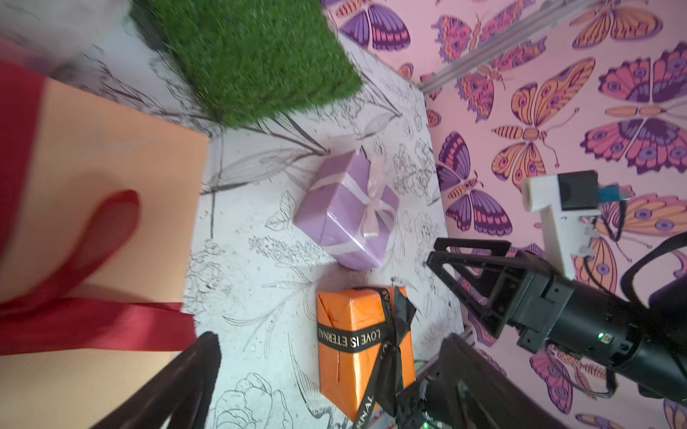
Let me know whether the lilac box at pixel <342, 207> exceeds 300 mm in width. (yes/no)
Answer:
no
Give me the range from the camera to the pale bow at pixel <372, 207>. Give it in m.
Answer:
Roughly 0.371 m from the viewpoint.
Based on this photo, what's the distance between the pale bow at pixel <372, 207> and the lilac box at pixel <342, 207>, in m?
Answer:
About 0.062 m.
